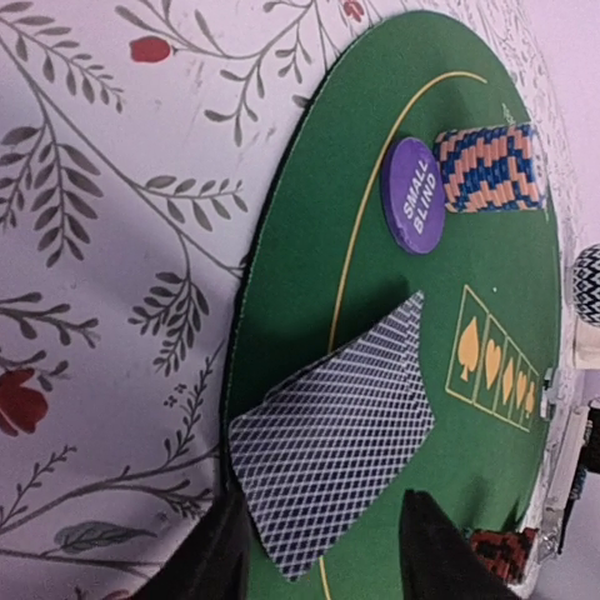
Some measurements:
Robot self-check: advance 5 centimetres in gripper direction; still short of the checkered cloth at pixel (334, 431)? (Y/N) N
